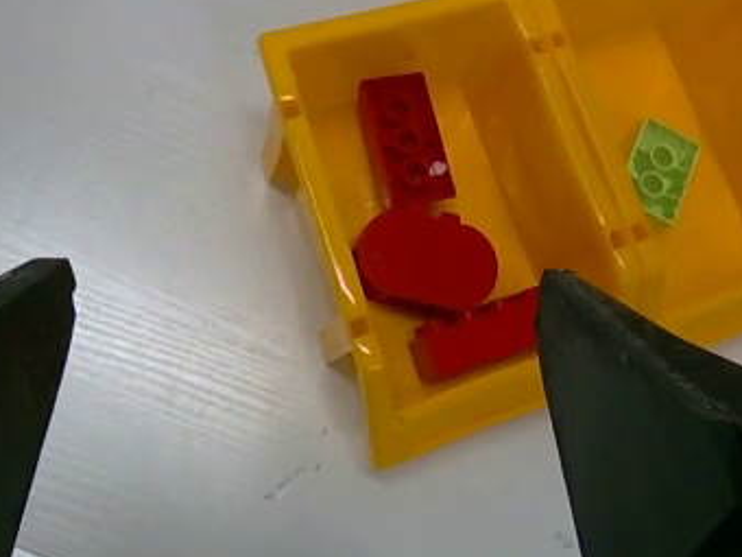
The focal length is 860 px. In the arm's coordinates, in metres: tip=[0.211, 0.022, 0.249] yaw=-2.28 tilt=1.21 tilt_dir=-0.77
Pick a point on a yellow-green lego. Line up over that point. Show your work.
Yellow-green lego: pixel (662, 167)
Going straight down, the gripper lands at: (228, 400)
Error right in the picture ~ 0.202 m
Error up in the picture ~ 0.113 m
Picture right, in the arm's axes = (cos(yaw), sin(yaw)) = (cos(-2.28), sin(-2.28)) = (-0.651, -0.759)
Picture up, in the arm's axes = (-sin(yaw), cos(yaw)) = (0.759, -0.651)
Move = error right * picture right + error up * picture up = 0.202 * (-0.651, -0.759) + 0.113 * (0.759, -0.651) = (-0.046, -0.227) m
New position = tip + move = (0.211, 0.022) + (-0.046, -0.227) = (0.165, -0.205) m
Length of the move = sqrt((-0.046)**2 + (-0.227)**2) = 0.232 m
Lined up already (within 0.02 m)? 0.232 >= 0.02, so no
